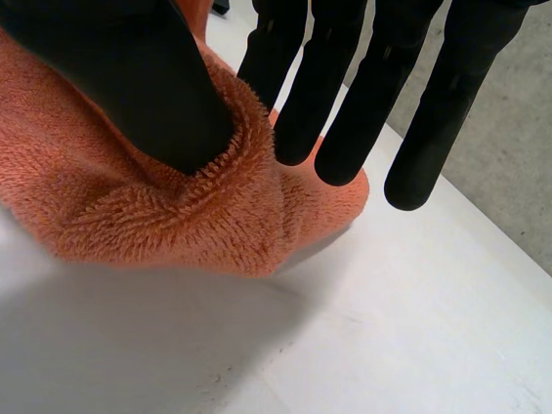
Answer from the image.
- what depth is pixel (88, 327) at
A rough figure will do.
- Close to 13cm.
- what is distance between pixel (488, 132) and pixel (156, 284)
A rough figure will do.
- Roughly 56cm.
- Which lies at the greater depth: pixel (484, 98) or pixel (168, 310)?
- The more distant is pixel (484, 98).
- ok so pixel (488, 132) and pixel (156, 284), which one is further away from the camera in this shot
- Pixel (488, 132), it's more distant.
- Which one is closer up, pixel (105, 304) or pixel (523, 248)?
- Pixel (105, 304) sits closer.
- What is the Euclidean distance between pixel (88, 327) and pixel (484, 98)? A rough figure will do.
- It comes to 59cm.
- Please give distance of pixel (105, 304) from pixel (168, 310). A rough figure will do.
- roughly 2cm
